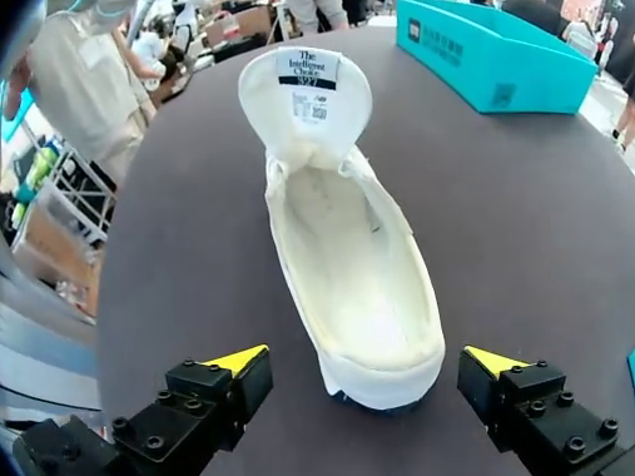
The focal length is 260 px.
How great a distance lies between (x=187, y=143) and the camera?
0.417 metres

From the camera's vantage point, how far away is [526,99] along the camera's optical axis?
294 mm

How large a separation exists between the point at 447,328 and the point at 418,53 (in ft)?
1.773

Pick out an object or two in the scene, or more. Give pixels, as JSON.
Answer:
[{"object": "shoe", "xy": [348, 262]}]

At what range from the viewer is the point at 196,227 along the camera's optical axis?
11.97 inches

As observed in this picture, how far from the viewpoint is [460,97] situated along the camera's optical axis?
1.168 feet

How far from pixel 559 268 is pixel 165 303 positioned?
1.420 ft

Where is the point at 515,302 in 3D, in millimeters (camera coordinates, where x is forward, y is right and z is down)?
(186, 179, 58)

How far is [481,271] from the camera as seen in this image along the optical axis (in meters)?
0.209

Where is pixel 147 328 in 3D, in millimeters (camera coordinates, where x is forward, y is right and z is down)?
(249, -205, 98)

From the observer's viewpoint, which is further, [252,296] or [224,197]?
[224,197]

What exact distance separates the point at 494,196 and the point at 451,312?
0.492ft

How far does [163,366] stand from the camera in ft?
0.732

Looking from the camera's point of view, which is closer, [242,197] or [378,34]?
[242,197]

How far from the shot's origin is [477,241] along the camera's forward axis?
225mm

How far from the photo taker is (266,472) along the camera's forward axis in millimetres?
158

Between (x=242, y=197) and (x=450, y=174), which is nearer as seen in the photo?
(x=450, y=174)

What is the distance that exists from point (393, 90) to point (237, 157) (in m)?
0.274
